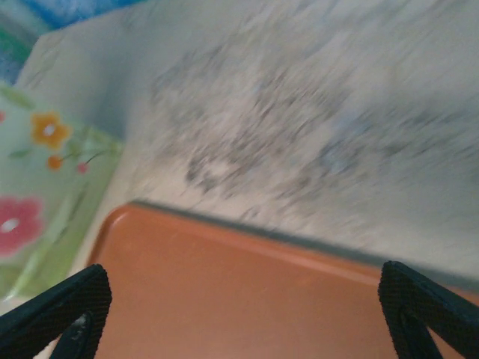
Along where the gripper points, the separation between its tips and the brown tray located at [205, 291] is 113 millimetres.
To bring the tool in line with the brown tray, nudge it left.
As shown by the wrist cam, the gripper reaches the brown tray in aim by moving down.
